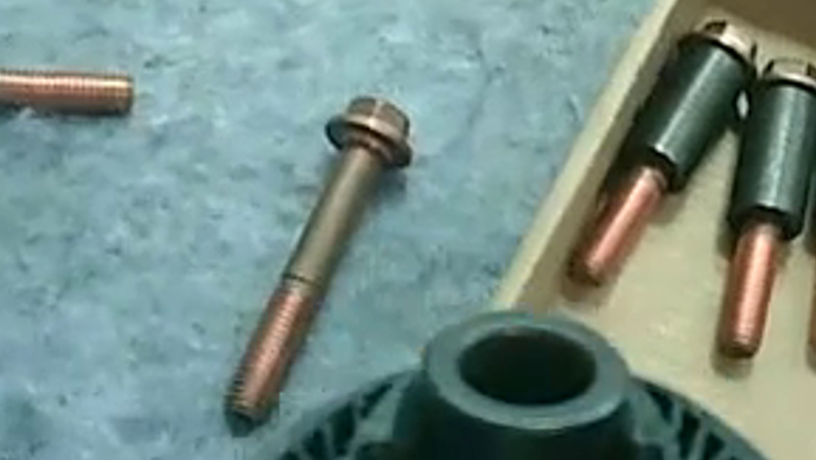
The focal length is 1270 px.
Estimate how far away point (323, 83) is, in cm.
30.9
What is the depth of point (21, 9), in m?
0.306
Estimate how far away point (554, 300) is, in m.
0.287
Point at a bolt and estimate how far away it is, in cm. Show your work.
Position in the image: (312, 266)
Opposite edges: (229, 421), (388, 103)
Size in pixels = √((388 − 229)² + (421 − 103)²) = 356 px
True size ≈ 7.7 cm
Depth = focal length × true size ÷ size in pixels = 1270 × 7.7 ÷ 356 = 27.5 cm
